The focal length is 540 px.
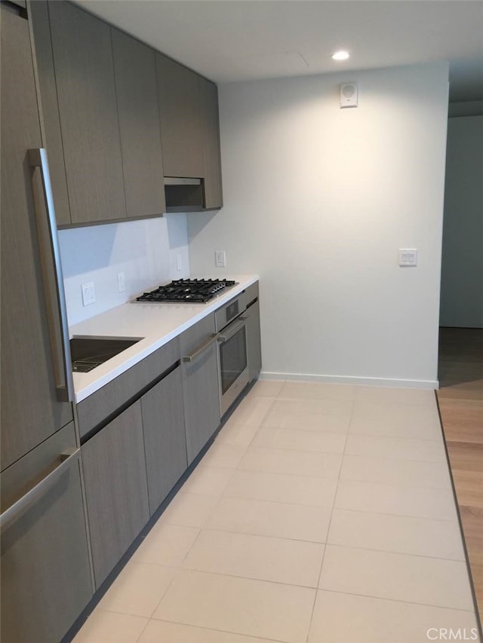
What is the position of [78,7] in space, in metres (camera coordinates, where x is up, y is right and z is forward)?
(1.33, -0.68, 2.28)

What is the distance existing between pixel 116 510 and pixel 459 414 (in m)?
2.52

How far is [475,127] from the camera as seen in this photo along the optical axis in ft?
18.1

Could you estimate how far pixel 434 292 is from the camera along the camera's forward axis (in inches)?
159

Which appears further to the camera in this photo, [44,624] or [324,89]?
[324,89]

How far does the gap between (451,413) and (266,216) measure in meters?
1.99

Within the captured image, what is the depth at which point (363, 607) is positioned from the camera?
6.73ft

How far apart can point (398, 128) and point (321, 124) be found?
0.55 metres

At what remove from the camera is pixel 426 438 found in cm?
341

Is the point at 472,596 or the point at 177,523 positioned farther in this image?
the point at 177,523

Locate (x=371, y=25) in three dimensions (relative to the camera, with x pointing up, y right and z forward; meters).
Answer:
(1.49, 0.65, 2.72)

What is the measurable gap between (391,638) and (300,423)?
186 cm

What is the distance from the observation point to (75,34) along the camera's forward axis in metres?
2.26

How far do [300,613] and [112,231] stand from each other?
2.30m

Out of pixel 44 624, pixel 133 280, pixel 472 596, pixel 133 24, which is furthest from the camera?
pixel 133 280

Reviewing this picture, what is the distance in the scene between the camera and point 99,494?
206cm

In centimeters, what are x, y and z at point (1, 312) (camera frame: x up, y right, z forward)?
(3, -67, 150)

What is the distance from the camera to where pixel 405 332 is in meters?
4.16

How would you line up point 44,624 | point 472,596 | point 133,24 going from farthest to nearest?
point 133,24
point 472,596
point 44,624

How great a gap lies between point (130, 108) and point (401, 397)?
9.06ft

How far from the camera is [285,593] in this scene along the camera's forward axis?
2.15 meters

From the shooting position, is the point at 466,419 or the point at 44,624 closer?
the point at 44,624

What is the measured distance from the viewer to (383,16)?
2.58m
